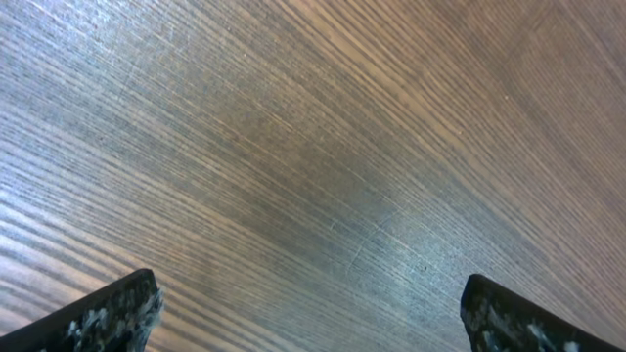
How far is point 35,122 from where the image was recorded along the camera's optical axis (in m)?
0.12

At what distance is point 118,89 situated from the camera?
0.12m

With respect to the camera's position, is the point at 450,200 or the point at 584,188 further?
the point at 584,188

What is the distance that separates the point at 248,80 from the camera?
132 millimetres

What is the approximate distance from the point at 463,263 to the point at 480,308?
10.5 cm

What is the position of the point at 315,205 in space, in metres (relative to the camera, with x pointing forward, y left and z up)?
(0.151, -0.001, -0.014)

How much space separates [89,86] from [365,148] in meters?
0.12

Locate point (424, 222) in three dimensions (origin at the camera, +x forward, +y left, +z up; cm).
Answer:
(16.9, -5.9, -2.4)

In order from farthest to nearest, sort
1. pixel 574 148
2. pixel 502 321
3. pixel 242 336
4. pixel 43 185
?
pixel 574 148 → pixel 242 336 → pixel 43 185 → pixel 502 321

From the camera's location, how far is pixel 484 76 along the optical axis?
6.37 inches

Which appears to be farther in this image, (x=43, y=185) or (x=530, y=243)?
(x=530, y=243)

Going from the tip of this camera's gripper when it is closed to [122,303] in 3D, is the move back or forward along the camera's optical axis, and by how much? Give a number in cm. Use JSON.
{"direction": "back", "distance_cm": 1.7}

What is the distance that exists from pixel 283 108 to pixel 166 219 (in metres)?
0.07

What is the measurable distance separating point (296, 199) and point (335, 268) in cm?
4.2

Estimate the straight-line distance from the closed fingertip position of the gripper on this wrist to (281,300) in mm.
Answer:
68

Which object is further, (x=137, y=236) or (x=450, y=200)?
(x=450, y=200)

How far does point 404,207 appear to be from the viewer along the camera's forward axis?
164 mm

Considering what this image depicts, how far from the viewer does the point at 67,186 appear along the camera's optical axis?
0.12 meters

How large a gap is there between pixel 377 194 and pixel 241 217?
67mm

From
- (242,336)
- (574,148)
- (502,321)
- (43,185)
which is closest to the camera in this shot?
(502,321)

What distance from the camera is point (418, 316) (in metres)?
0.18

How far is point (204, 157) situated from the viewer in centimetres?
13.4

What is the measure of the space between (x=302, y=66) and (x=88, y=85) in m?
0.08

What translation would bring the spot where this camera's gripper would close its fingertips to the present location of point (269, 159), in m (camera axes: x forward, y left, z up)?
(0.046, 0.019, 0.041)

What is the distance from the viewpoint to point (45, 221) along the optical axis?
0.402 feet

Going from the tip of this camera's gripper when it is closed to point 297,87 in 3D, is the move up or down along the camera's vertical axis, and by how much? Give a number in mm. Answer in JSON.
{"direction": "up", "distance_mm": 73}

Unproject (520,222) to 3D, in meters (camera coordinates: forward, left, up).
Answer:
(0.188, -0.124, -0.027)
